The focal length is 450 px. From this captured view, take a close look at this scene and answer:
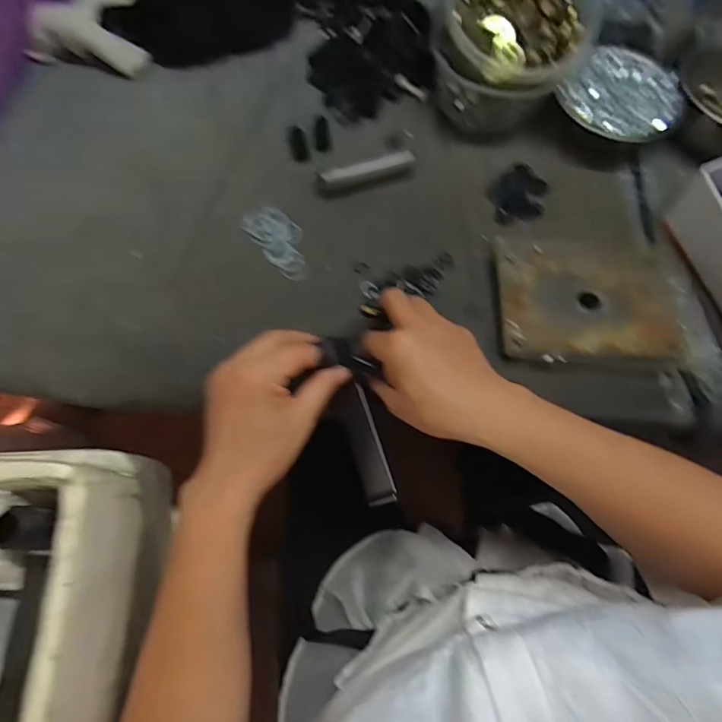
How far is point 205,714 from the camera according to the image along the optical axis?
0.889 feet

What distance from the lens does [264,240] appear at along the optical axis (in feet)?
1.378

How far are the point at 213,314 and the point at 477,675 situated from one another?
1.053 feet

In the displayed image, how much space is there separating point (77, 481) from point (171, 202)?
0.278m

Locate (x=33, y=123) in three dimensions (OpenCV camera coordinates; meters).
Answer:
(-0.319, -0.231, 0.442)

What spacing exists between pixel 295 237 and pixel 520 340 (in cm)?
22.4

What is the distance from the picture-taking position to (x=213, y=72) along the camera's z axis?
0.498 meters

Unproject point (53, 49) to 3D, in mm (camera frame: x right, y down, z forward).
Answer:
(-316, -320, 467)

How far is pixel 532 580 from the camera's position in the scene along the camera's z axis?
32.6 cm

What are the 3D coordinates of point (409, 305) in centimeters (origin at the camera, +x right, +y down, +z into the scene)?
(3.7, -4.2, 34.5)

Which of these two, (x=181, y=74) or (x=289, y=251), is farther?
(x=181, y=74)

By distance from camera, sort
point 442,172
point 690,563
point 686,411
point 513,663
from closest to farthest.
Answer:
point 513,663, point 690,563, point 686,411, point 442,172

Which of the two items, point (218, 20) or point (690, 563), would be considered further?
point (218, 20)

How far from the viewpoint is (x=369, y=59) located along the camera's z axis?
19.86 inches

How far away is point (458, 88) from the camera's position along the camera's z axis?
44.1 centimetres

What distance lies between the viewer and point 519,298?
39.7 centimetres

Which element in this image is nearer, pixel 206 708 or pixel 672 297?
pixel 206 708

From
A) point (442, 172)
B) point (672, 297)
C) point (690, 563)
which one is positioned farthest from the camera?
point (442, 172)

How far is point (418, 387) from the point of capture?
307mm

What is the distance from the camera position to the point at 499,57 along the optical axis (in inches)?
16.26

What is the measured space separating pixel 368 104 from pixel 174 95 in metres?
0.205

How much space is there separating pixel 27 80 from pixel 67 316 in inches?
10.93

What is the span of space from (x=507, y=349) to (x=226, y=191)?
302 mm
